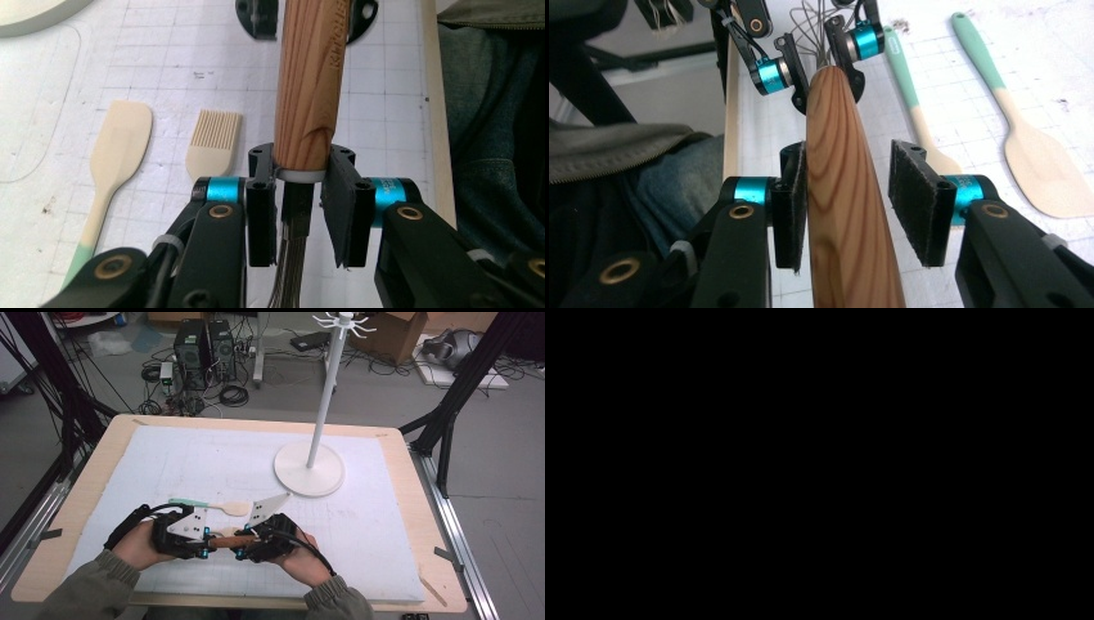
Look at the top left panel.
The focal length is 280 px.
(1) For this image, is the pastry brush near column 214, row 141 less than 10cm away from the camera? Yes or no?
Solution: no
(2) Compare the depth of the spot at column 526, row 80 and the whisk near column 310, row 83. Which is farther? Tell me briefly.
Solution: The spot at column 526, row 80 is more distant.
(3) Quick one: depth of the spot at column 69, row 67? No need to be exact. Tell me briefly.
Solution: 23cm.
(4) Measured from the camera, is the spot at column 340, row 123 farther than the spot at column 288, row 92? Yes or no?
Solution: yes
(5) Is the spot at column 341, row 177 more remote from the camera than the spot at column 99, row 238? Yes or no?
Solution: no
